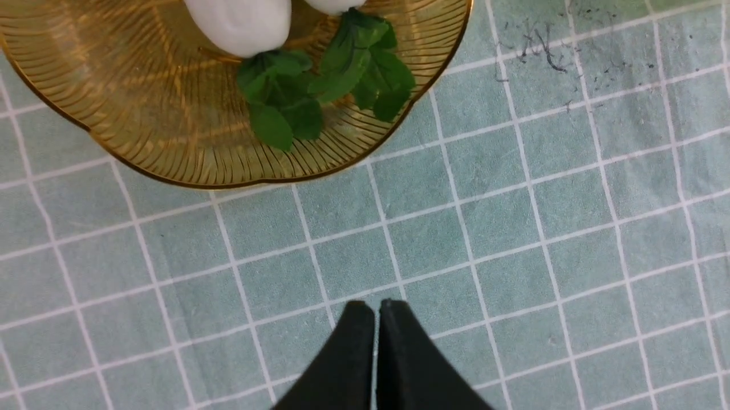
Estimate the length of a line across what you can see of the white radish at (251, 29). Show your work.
Actual size ≈ 4.5 cm
Endpoints: (200, 29), (289, 29)
Size in pixels = 289 - 200 = 89 px
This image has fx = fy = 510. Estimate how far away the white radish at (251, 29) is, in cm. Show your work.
Distance = focal length * actual size / size in pixels = 510 * 4.5 / 89 = 25.8 cm
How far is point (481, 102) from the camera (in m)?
0.32
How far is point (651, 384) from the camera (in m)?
0.34
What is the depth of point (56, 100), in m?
0.26
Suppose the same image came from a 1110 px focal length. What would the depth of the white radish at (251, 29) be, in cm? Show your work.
Distance = focal length * actual size / size in pixels = 1110 * 4.5 / 89 = 56.1 cm
